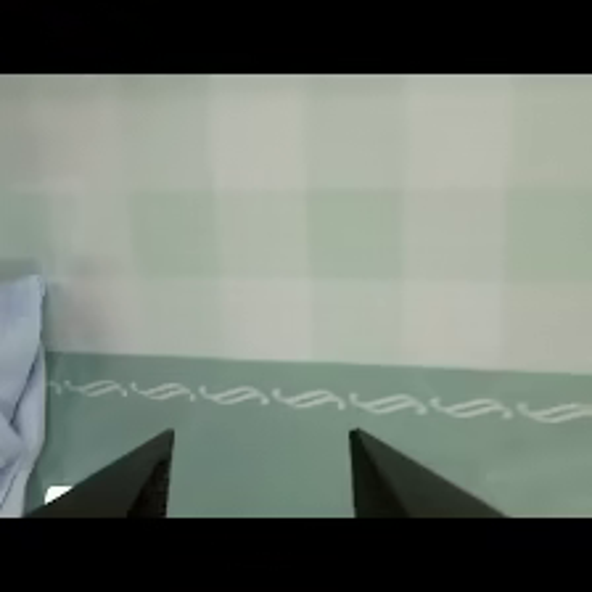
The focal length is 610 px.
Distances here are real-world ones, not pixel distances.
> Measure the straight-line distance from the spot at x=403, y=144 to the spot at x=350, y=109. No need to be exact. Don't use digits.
three centimetres
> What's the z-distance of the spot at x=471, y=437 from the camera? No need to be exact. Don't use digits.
twenty-eight centimetres
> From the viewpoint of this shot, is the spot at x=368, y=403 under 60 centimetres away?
yep
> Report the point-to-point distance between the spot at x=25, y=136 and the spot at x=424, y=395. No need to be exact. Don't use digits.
twenty-two centimetres
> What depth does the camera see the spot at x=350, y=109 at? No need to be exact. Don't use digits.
twenty-six centimetres
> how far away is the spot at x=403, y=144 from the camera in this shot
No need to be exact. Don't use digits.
twenty-six centimetres
